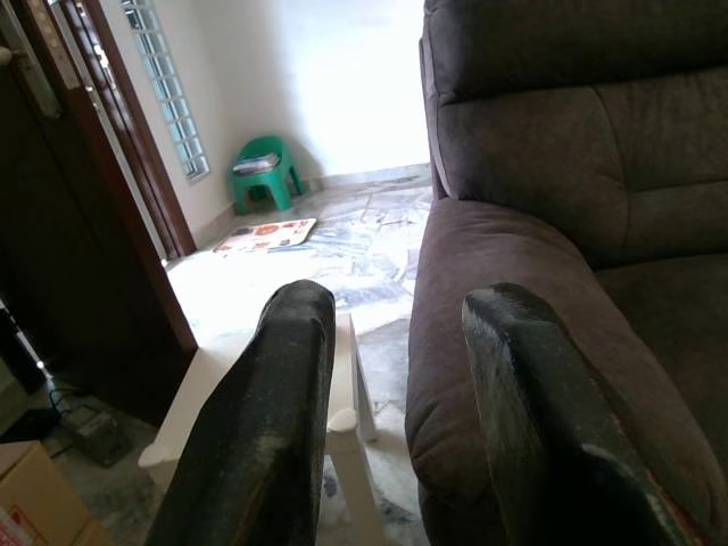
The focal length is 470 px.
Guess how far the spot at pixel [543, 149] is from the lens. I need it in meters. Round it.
0.79 meters

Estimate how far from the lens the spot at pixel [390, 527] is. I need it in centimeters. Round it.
90 centimeters

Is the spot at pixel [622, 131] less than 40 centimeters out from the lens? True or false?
False

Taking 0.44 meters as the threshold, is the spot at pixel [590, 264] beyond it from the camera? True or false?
True

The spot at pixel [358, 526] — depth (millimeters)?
810 millimeters

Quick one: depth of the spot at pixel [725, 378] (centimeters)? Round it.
51 centimeters

